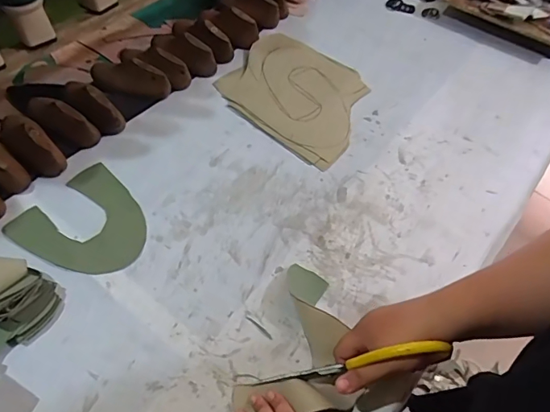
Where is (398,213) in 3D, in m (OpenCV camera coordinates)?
(0.178, 0.011, 0.646)

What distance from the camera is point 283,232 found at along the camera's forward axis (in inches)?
24.49

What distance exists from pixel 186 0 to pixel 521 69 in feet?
2.707

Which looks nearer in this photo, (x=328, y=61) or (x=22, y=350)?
(x=22, y=350)

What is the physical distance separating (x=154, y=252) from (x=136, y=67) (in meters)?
0.323

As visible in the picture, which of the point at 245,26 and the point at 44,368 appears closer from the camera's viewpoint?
the point at 44,368

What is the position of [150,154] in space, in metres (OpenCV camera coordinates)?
(-0.190, -0.078, 0.691)

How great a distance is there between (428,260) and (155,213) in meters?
0.378

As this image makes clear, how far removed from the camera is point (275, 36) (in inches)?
33.93

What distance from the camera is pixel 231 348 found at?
52.9cm

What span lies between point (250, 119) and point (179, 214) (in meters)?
0.208

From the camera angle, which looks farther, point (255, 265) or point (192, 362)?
point (255, 265)

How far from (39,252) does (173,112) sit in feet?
1.013

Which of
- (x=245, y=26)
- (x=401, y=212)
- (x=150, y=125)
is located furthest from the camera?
(x=245, y=26)

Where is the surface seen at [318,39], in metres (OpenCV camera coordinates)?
(0.082, -0.311, 0.840)

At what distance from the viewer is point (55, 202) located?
63.2 cm

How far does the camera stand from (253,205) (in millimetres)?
650

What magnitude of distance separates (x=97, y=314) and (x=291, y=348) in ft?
0.775

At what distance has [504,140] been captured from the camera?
72.9 centimetres

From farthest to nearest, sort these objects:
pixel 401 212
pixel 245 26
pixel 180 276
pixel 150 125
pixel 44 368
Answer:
pixel 245 26
pixel 150 125
pixel 401 212
pixel 180 276
pixel 44 368

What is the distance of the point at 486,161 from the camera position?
2.319 ft

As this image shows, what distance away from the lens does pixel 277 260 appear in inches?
23.49

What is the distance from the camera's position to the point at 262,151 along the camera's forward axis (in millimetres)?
707
